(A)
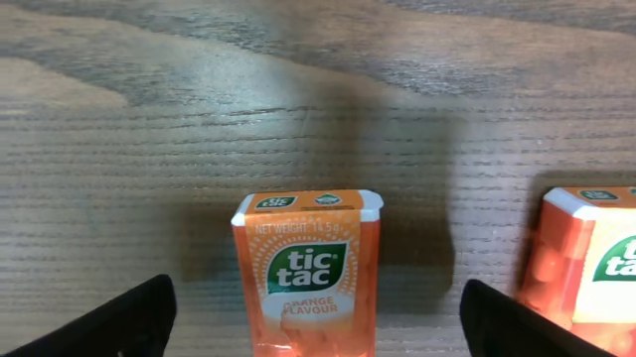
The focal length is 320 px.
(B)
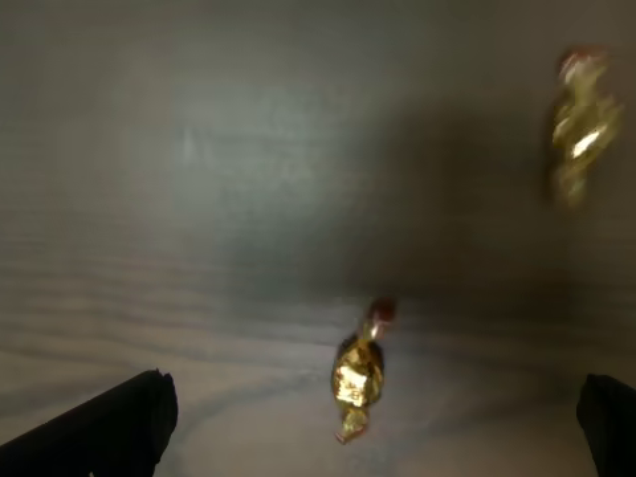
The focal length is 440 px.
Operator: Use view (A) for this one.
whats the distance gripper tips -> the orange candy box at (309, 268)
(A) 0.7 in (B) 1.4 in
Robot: A
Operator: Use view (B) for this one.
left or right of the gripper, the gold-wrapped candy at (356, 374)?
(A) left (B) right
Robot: A
